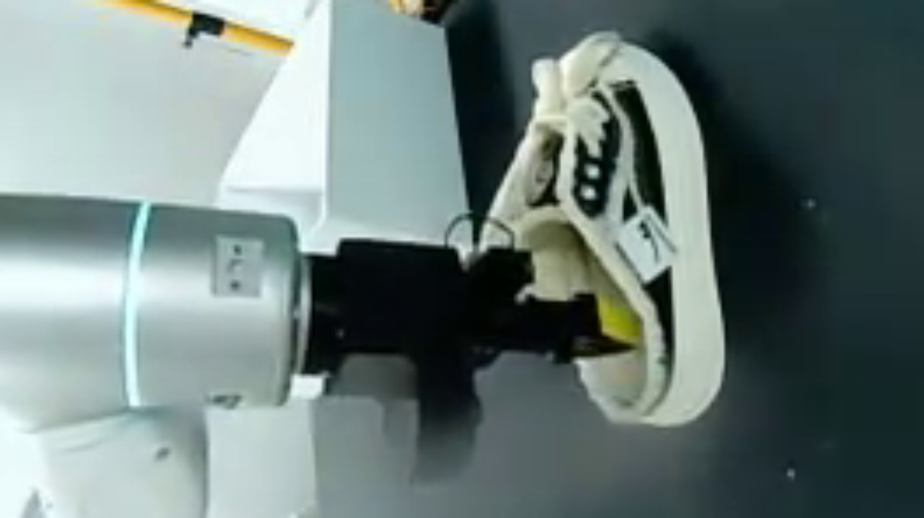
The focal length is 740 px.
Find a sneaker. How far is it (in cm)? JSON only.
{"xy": [600, 197], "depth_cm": 39.7}
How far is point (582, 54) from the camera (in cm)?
46.1
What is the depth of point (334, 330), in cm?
33.5
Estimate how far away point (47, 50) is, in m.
1.590
